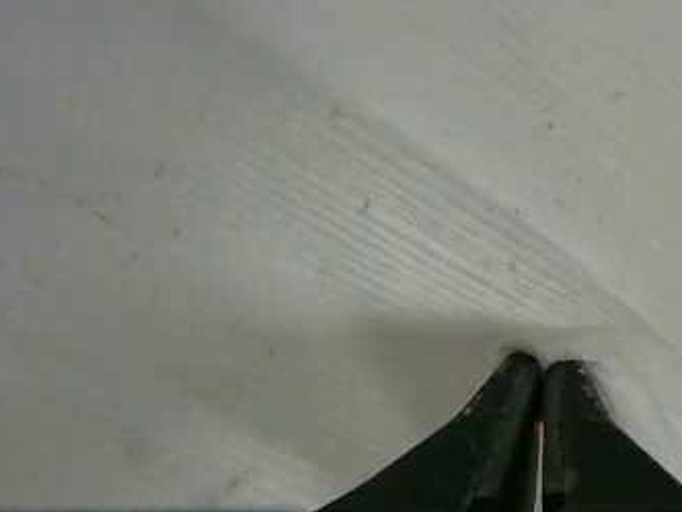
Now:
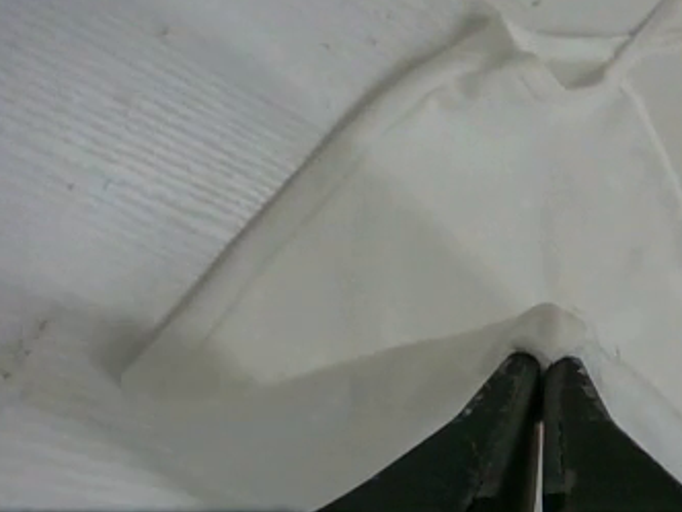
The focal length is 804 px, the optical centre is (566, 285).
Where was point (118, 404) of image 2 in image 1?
out of view
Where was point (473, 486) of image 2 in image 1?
on the gripper
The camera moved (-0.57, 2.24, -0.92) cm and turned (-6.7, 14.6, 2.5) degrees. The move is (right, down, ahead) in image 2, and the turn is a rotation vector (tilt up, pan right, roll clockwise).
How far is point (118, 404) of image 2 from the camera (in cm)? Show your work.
Same point in image 1: out of view, so can't triangulate
Estimated depth ≈ 20.2 cm
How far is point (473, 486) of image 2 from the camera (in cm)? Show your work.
Same point in image 1: it moves with the camera, so can't triangulate
Estimated depth ≈ 8.6 cm
